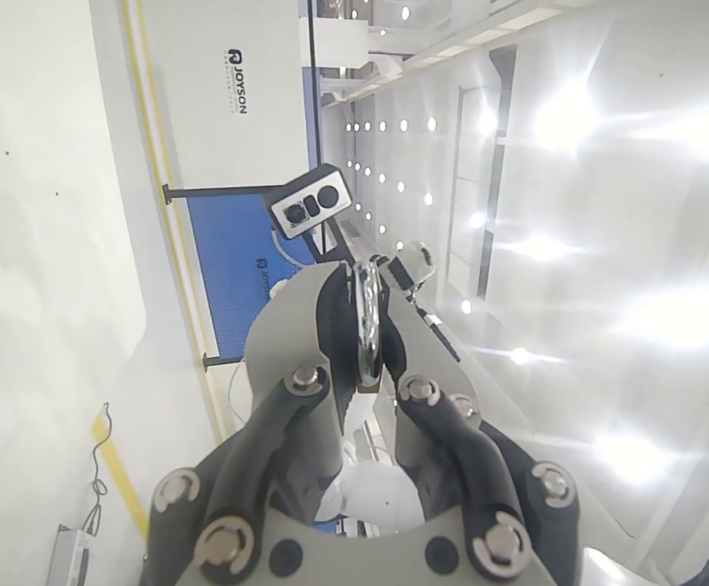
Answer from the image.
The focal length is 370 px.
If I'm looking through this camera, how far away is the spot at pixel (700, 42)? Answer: 281 cm.
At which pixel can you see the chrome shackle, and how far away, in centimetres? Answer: (366, 317), 11 cm
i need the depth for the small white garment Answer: Not visible.
